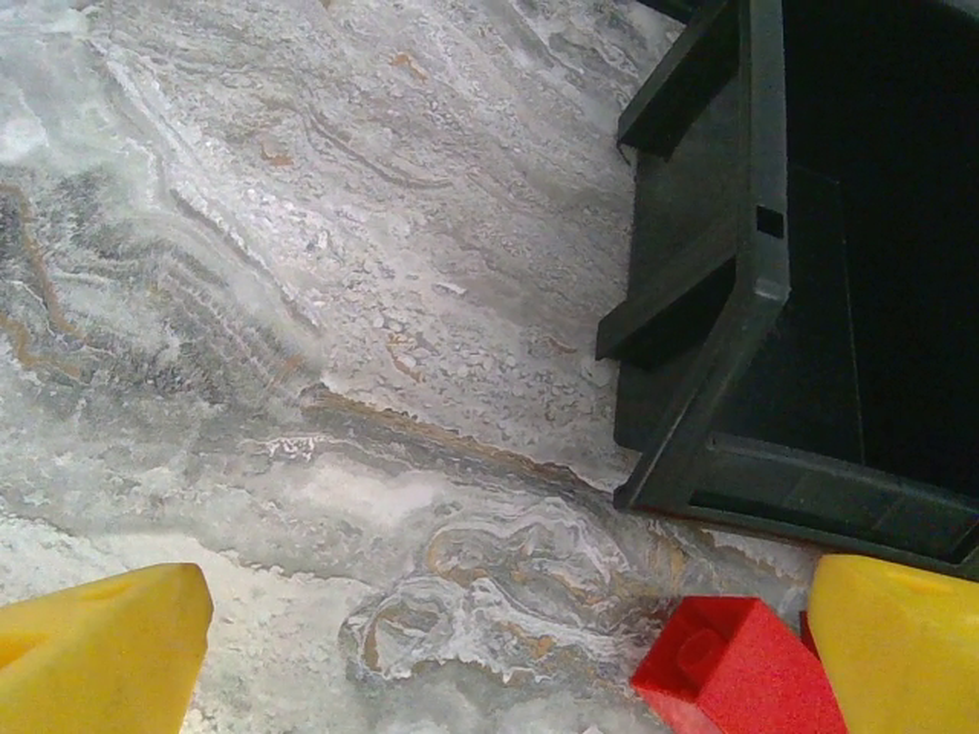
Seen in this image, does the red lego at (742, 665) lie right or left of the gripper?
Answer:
Right
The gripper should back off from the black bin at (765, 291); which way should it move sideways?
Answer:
Left
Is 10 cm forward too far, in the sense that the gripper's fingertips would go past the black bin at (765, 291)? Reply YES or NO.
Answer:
YES
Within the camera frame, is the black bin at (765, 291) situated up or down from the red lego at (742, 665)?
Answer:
Up
